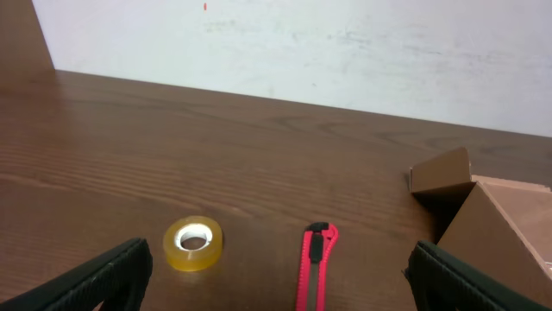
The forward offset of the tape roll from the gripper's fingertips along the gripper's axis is 15.7 centimeters.
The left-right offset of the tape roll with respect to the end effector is 8.4 centimeters to the left.
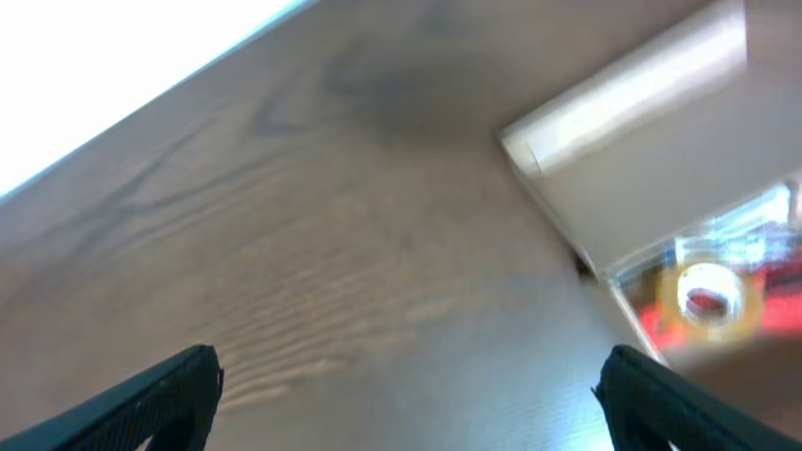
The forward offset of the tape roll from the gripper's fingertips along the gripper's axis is 17.9 centimeters.
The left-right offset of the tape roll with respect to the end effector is 22.9 centimeters to the right.
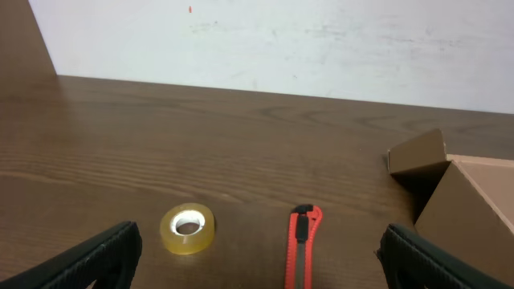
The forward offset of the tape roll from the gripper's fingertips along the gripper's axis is 11.9 centimeters.
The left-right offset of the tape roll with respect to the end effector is 7.6 centimeters to the left.
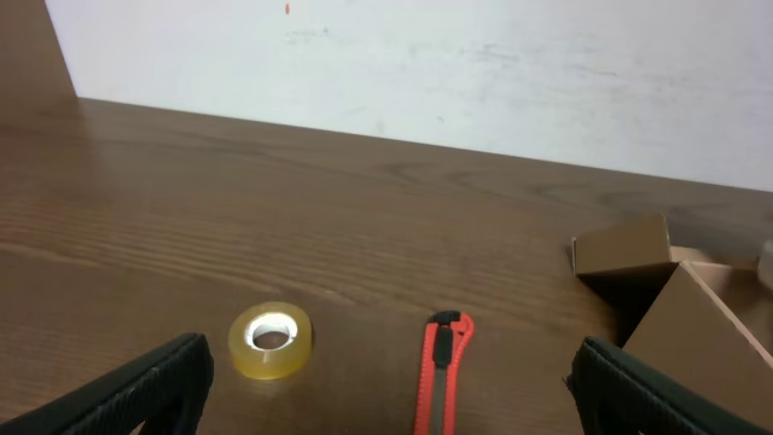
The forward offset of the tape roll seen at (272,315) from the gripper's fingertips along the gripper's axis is 15.7 centimeters.
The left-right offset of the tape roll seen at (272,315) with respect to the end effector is 8.6 centimeters to the left.
